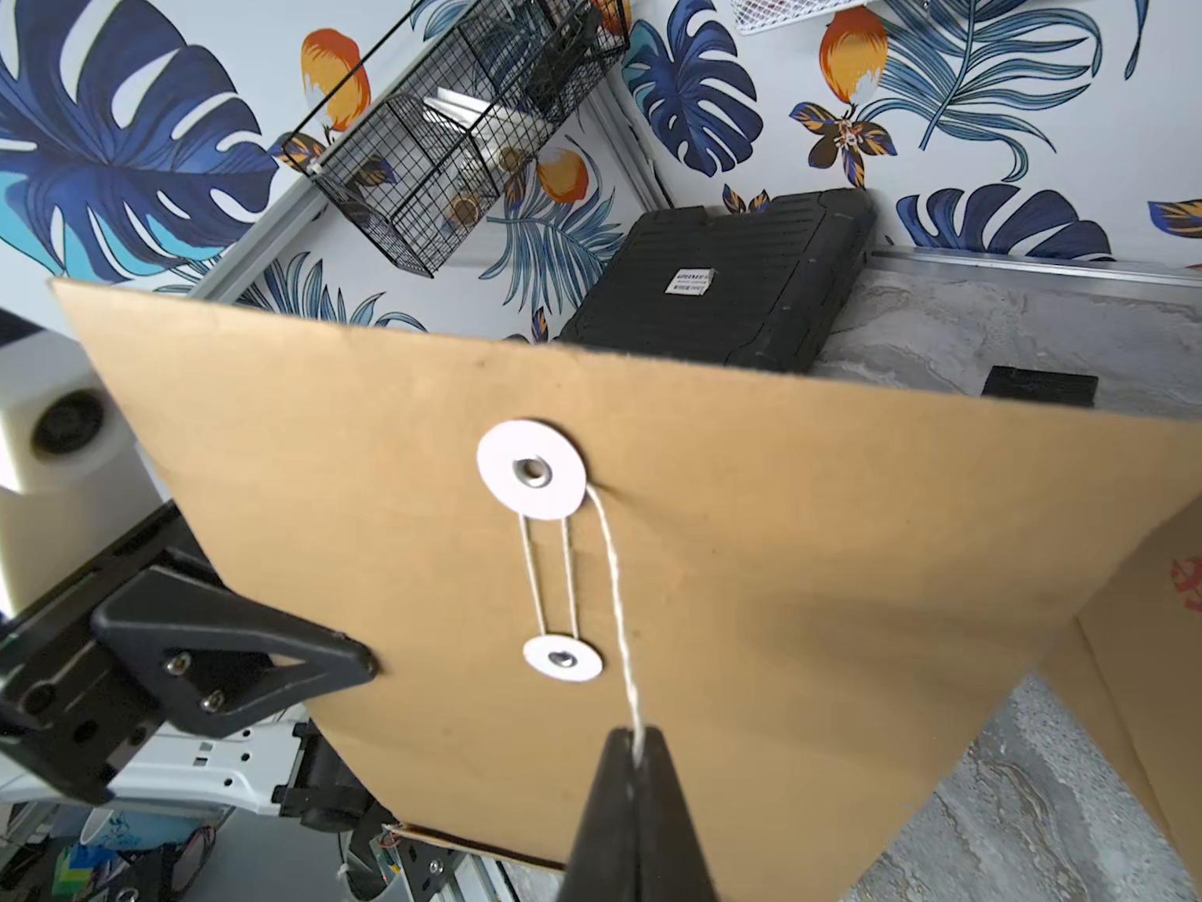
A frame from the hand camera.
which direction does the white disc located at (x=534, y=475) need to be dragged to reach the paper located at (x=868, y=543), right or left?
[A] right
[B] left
[A]
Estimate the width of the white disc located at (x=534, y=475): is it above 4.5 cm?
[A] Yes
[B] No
[B]
